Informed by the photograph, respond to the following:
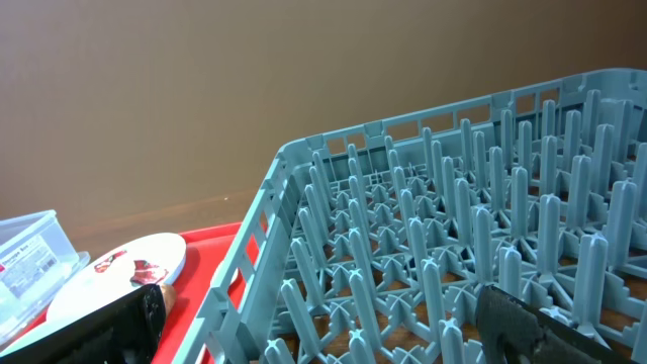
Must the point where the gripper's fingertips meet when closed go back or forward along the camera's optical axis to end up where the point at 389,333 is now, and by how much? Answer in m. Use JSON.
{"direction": "forward", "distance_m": 0.184}

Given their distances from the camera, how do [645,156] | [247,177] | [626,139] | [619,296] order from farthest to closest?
[247,177]
[626,139]
[645,156]
[619,296]

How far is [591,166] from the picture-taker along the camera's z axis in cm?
35.6

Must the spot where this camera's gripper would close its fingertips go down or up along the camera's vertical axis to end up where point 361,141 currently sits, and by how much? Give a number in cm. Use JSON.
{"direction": "up", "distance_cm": 9.9}

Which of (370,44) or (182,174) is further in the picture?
(182,174)

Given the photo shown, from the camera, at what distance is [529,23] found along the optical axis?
514 millimetres

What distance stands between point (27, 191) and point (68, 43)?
349 mm

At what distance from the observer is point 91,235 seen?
67.1 centimetres

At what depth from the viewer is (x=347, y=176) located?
537mm

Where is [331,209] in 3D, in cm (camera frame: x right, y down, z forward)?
(1.7, 4.4, 50.4)

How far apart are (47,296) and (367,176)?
20.50 inches

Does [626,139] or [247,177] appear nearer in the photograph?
[626,139]

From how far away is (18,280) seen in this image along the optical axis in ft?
1.50

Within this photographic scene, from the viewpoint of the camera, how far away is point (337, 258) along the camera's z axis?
0.38 metres

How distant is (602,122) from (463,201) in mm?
273

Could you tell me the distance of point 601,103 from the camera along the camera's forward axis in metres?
0.44

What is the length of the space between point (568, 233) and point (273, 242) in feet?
0.98

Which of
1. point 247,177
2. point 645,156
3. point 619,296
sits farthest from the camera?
point 247,177

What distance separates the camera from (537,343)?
0.228 feet

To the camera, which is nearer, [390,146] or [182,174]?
[390,146]

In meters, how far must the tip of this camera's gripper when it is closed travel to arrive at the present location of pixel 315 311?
0.24

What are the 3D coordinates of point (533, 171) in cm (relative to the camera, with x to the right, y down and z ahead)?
(27.8, -1.3, 42.4)

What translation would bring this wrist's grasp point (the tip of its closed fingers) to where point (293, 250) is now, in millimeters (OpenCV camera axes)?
(-24, 27, 199)

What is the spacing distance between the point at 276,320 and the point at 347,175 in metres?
0.27

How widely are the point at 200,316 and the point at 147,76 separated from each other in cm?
50.0

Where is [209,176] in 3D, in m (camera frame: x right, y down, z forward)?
(-0.222, -0.010, 0.658)

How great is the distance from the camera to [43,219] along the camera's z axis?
19.91 inches
